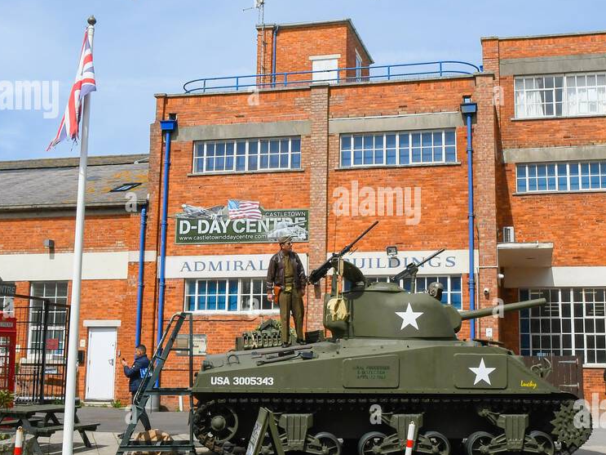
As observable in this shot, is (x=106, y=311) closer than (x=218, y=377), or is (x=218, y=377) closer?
(x=218, y=377)

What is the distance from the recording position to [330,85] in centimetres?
2431

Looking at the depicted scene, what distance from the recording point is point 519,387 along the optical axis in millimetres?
11440

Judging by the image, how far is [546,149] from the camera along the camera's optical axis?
951 inches

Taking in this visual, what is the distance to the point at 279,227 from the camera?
23.7 m

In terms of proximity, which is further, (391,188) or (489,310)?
(391,188)

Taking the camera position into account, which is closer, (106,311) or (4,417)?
(4,417)

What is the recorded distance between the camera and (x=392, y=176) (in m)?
23.3

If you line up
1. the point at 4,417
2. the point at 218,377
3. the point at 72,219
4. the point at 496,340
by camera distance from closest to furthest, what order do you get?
the point at 218,377 < the point at 4,417 < the point at 496,340 < the point at 72,219

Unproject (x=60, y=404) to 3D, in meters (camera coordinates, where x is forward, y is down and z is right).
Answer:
(13.69, 2.86, -3.88)

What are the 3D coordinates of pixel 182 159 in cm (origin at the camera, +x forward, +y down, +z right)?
(2503, -201, -356)

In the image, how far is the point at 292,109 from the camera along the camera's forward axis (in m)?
24.5

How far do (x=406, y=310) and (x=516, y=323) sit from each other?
1262cm

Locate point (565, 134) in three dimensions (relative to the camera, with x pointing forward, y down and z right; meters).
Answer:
(24.23, -2.79, 7.85)

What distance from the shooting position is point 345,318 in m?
12.5

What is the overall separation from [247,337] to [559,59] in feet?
51.0

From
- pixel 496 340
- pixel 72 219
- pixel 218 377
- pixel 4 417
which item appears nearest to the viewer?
pixel 218 377

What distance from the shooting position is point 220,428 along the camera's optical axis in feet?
37.0

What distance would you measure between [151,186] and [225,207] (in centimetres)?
240

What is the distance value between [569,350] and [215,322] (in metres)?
10.2

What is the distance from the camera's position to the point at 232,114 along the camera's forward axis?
81.9ft

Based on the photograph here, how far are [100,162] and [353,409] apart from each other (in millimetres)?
22571

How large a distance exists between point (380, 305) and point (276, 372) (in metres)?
2.08
